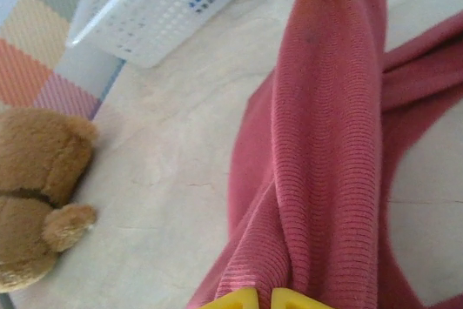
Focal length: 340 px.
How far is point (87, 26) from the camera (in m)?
0.398
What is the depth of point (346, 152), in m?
0.120
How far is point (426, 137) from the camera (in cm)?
20.1
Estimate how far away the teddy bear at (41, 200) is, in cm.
43.7
